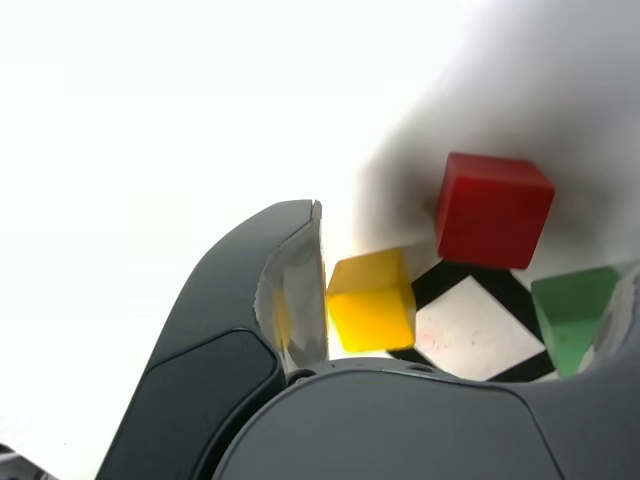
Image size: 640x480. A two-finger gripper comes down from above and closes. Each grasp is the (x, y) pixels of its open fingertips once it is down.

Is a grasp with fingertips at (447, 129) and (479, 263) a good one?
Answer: Yes

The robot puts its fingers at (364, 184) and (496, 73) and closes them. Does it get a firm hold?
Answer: No

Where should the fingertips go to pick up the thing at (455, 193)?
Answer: [[402, 198], [566, 201]]

